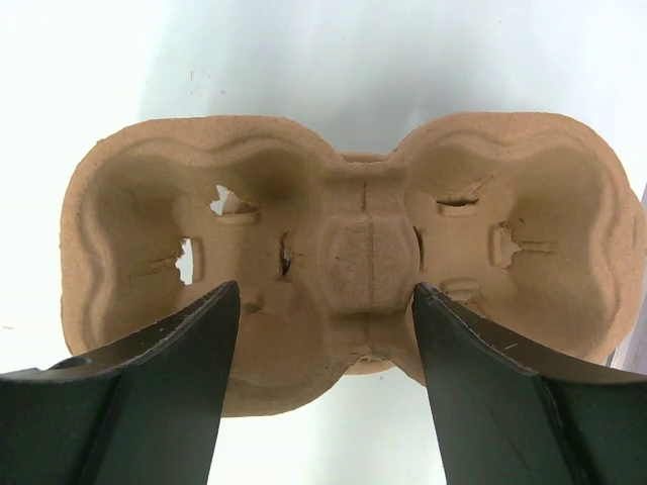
Q: how far away is the carrier @ (364, 253) from the camera in this shot
A: 5.1 inches.
Q: What's the depth of the point at (630, 283) in this frame?
A: 5.8 inches.
Q: Depth to the point at (242, 206), please.
A: 6.9 inches.
Q: distance camera the point at (504, 394)
A: 2.8 inches.
Q: Farther one, the point at (254, 332) or the point at (390, 413)?
A: The point at (390, 413).
